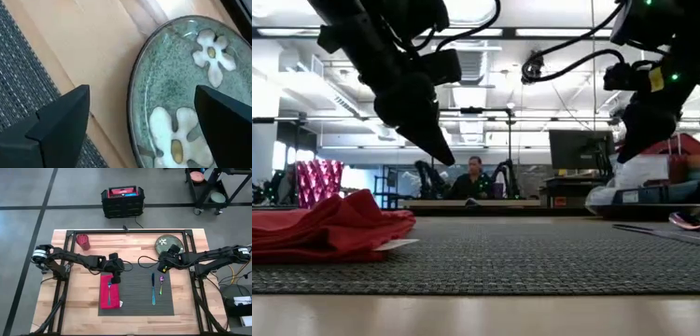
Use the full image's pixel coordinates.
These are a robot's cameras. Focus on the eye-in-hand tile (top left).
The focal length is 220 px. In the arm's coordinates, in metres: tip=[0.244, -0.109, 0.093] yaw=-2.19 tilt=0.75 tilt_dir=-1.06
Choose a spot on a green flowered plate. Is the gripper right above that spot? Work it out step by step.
Green flowered plate: at (177, 88)
Where the gripper would land: (96, 112)
Error right in the image ≈ 0.085 m
Error up in the image ≈ 0.027 m
Image right, in the arm's axes = (cos(yaw), sin(yaw)) = (cos(-2.19), sin(-2.19)) = (-0.580, -0.814)
Image up, in the arm's axes = (-sin(yaw), cos(yaw)) = (0.814, -0.580)
Move = error right × image right + error up × image up = 0.085 × (-0.580, -0.814) + 0.027 × (0.814, -0.580) = (-0.027, -0.085) m
New position = tip + move = (0.244, -0.109) + (-0.027, -0.085) = (0.217, -0.194) m
Length of the move = √((-0.027)² + (-0.085)²) = 0.089 m
Lined up (within 0.02 m)? 0.089 ≥ 0.02, so no
